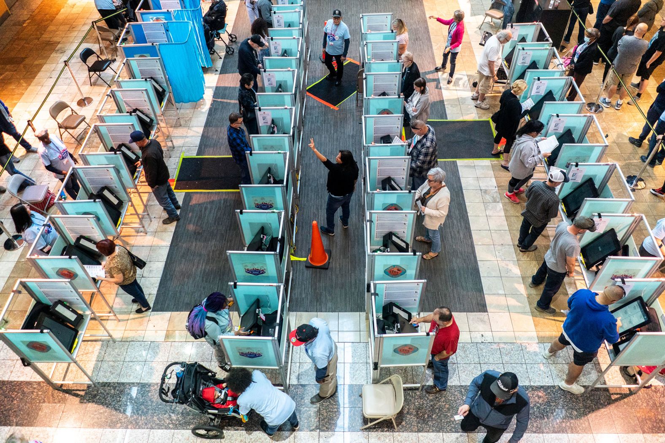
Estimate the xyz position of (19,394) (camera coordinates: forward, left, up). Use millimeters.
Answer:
(5648, 3749, -2070)

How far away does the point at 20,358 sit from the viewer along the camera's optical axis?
5500mm

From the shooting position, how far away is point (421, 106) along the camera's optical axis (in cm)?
763

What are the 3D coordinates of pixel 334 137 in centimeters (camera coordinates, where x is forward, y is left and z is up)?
(891, -4, 159)

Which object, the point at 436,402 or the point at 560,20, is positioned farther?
the point at 560,20

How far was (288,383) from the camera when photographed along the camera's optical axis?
5547 millimetres

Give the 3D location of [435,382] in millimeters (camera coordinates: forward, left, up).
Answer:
(5367, -1173, -1828)

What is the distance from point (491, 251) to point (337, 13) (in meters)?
5.42

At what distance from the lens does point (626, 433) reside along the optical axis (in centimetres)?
511

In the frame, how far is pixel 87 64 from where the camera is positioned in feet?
33.2

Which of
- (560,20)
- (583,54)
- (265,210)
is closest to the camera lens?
(265,210)

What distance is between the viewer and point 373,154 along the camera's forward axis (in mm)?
6750

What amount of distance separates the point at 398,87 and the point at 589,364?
509cm

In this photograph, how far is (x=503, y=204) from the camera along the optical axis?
759cm

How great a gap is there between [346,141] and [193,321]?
4.93 m

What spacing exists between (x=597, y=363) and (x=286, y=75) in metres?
6.37

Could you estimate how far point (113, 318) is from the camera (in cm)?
629

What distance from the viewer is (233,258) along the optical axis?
543 cm

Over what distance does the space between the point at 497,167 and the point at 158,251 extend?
227 inches

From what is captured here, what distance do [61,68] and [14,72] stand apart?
104 cm

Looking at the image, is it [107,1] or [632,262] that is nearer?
[632,262]

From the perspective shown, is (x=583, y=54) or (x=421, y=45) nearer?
(x=583, y=54)

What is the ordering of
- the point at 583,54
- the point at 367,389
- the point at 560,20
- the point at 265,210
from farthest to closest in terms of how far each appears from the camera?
1. the point at 560,20
2. the point at 583,54
3. the point at 265,210
4. the point at 367,389
